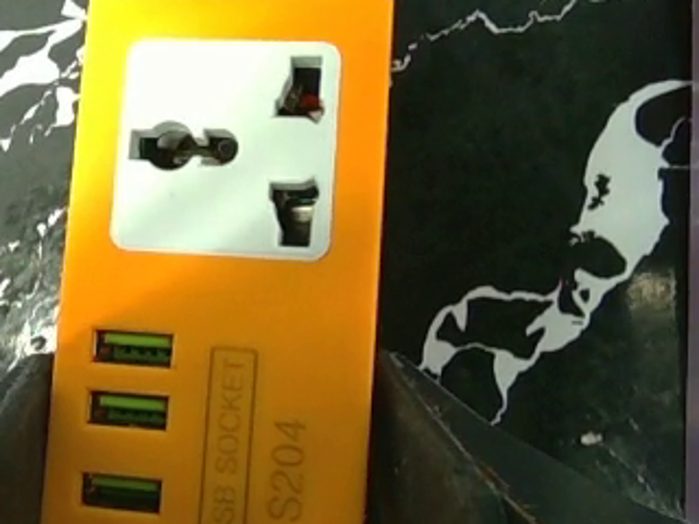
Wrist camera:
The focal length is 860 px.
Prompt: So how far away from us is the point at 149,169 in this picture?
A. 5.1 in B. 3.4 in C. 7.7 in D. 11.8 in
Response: A.

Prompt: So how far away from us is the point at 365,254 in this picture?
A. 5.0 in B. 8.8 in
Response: A.

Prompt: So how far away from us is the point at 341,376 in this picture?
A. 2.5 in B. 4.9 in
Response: B.

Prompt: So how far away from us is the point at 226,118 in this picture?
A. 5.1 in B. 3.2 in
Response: A.

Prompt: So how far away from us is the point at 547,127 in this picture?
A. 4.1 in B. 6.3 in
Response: B.

